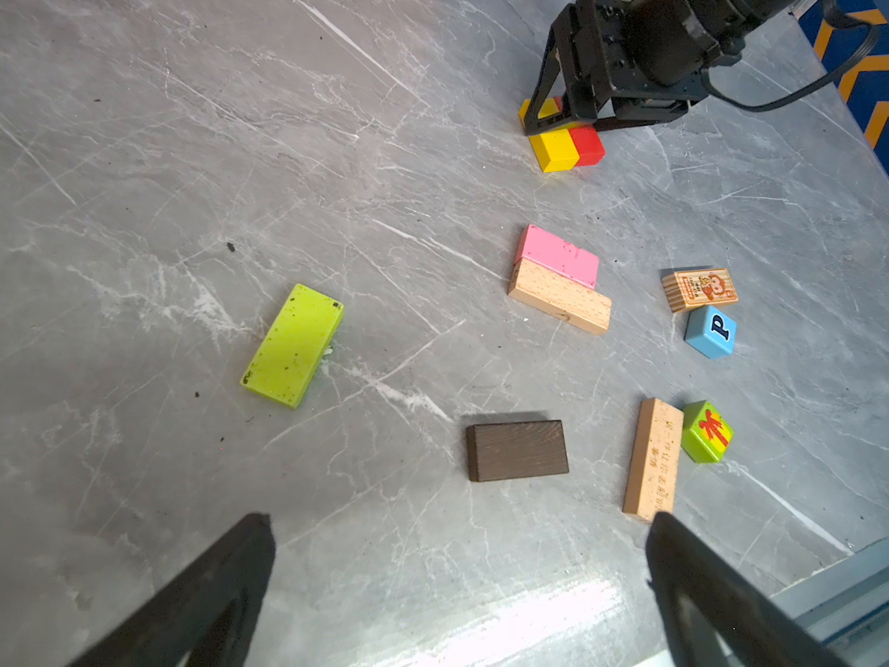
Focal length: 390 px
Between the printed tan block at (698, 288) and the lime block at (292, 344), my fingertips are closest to the lime block.
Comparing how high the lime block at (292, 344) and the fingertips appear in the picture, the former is higher.
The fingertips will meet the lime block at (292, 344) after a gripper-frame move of 3.5 inches to the left, 0.9 inches down and 4.9 inches forward.
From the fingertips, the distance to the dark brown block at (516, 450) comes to 5.7 inches.
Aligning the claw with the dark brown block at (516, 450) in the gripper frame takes 1.4 inches to the right and 3.4 inches down.
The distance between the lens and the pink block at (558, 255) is 11.4 inches.
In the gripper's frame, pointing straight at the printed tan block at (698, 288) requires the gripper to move down.
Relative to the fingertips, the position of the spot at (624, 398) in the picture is higher.
